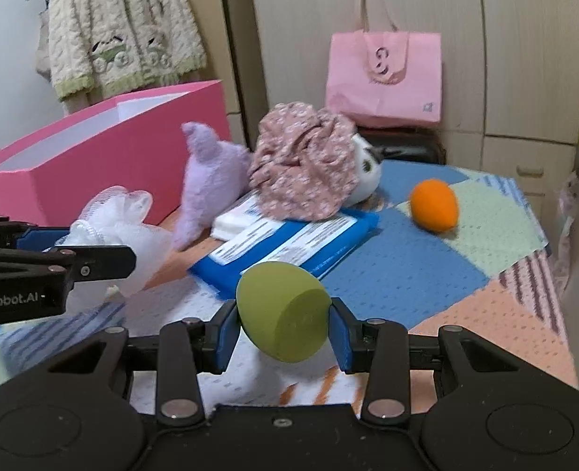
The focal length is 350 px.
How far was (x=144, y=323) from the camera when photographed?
8.53 inches

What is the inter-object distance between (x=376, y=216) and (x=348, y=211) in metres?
0.023

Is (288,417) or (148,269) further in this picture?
(148,269)

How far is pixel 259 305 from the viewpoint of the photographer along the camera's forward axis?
0.439 ft

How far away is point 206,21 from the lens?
1.099 metres

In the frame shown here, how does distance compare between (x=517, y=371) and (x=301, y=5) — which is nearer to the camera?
(x=517, y=371)

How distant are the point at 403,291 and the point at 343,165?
0.098 metres

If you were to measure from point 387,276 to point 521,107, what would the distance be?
3.054ft

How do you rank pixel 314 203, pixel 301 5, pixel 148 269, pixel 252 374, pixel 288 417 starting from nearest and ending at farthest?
pixel 288 417
pixel 252 374
pixel 148 269
pixel 314 203
pixel 301 5

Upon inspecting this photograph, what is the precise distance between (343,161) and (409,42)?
75.3cm

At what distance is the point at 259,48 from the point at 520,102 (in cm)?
86.3

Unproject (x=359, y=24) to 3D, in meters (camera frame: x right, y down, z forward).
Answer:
(0.201, -0.597, 0.860)

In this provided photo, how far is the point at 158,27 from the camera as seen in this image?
0.986m

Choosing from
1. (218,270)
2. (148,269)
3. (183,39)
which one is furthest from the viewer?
(183,39)

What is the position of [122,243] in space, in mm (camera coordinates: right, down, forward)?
(-97, 5, 190)

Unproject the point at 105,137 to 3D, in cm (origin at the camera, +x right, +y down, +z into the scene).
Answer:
(-15.6, -8.3, 26.3)

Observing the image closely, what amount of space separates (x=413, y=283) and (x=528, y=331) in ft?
0.286

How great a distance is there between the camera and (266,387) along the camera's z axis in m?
0.175

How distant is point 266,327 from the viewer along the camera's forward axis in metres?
0.130

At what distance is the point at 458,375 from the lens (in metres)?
0.068

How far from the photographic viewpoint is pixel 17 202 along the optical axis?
217 millimetres

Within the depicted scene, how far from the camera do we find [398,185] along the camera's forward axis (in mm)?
350

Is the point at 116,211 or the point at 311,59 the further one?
the point at 311,59
